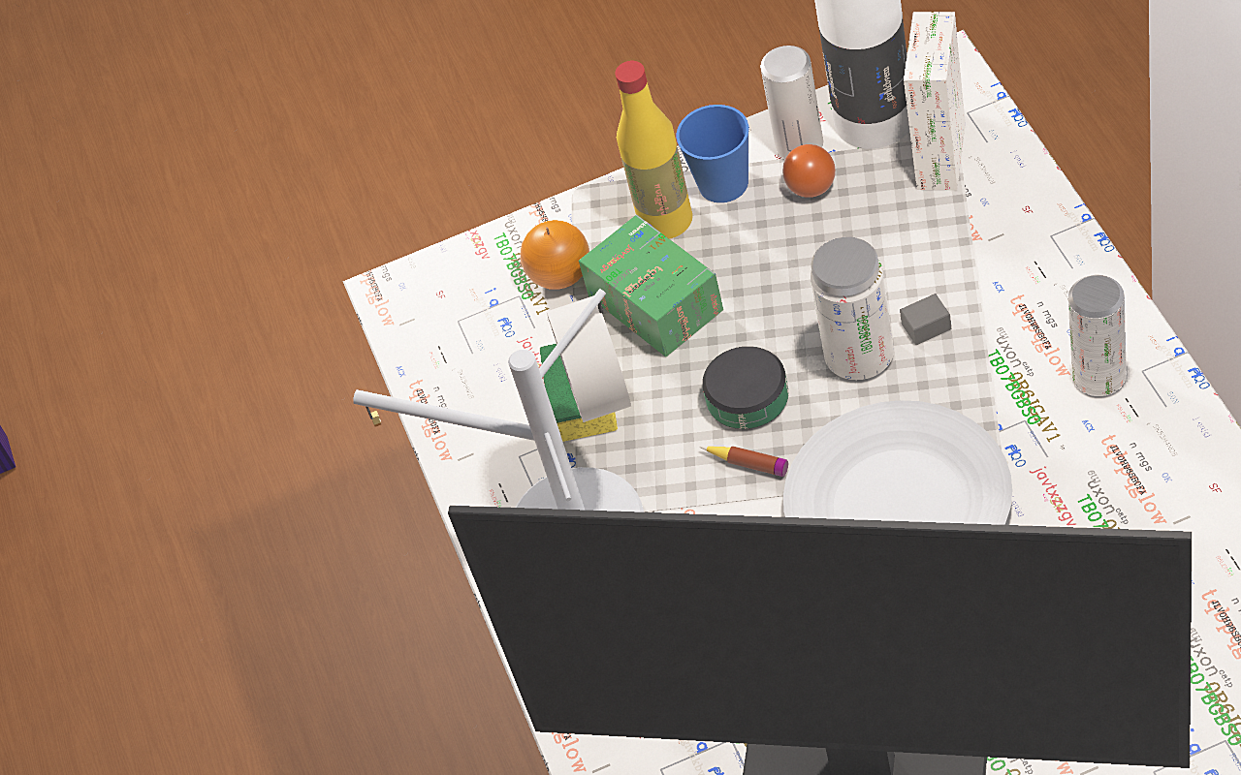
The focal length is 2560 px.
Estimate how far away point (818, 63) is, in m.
3.793
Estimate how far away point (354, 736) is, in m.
3.233
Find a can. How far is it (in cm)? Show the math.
Location: (746, 387)
Edge pixels: (704, 397), (786, 378)
Apparent size = sqrt((786 - 704)^2 + (397 - 378)^2) = 84 px
Actual size: about 8.4 cm
Depth = focal length * actual size / apparent size = 2560 * 8.4 / 84 = 256.0 cm
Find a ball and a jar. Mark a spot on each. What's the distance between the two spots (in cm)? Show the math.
Ball: pixel (809, 170), depth: about 271.5 cm
Jar: pixel (851, 308), depth: about 250.2 cm
Difference across the image: about 15.5 cm
Depth difference = 271.5 - 250.2 = 21.3 cm
Total distance = sqrt(difference across the image^2 + depth difference^2) = sqrt(15.5^2 + 21.3^2) = 26.3 cm
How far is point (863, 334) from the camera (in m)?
2.537
